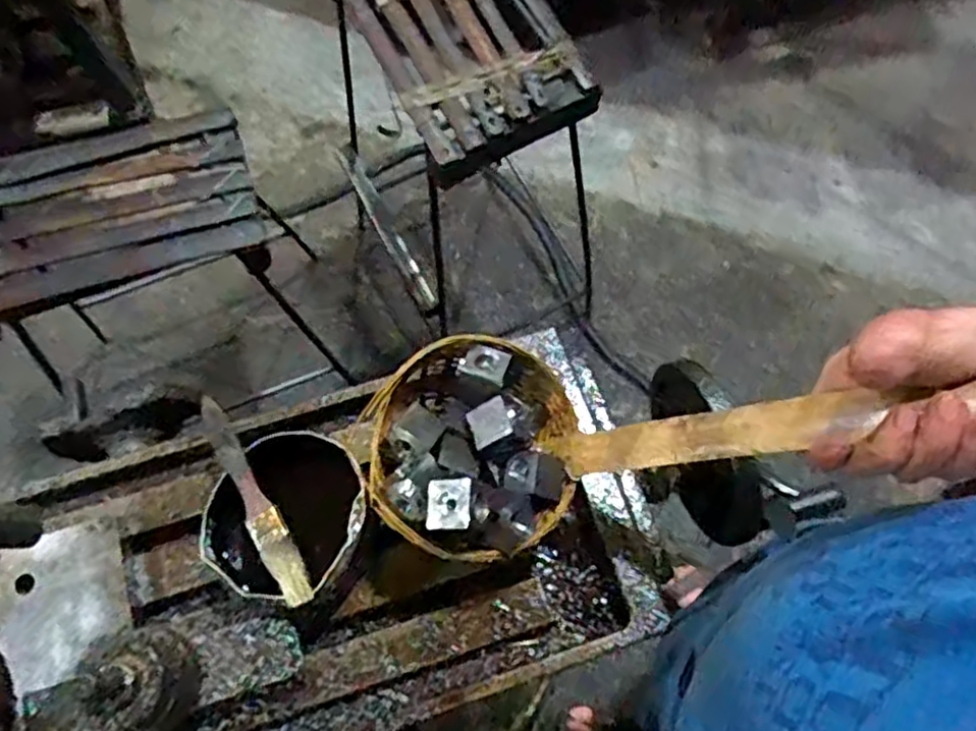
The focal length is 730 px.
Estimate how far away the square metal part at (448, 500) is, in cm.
42.2
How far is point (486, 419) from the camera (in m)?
0.455
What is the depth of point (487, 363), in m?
0.473
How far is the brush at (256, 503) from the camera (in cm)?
46.2
